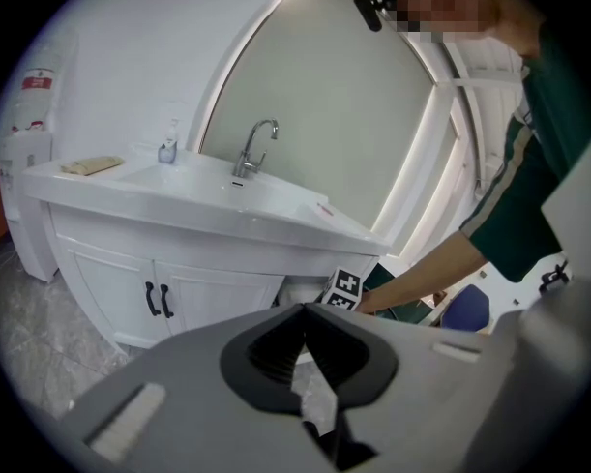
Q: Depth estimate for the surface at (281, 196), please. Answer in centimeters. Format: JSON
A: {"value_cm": 63.1}
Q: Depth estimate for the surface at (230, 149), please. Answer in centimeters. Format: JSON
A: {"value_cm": 65.0}
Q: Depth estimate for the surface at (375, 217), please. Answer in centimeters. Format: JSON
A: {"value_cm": 130.4}
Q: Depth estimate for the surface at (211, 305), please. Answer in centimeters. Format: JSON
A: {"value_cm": 31.0}
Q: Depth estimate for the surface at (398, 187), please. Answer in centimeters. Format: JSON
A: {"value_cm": 117.1}
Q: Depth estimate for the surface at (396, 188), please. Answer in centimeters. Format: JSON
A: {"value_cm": 118.7}
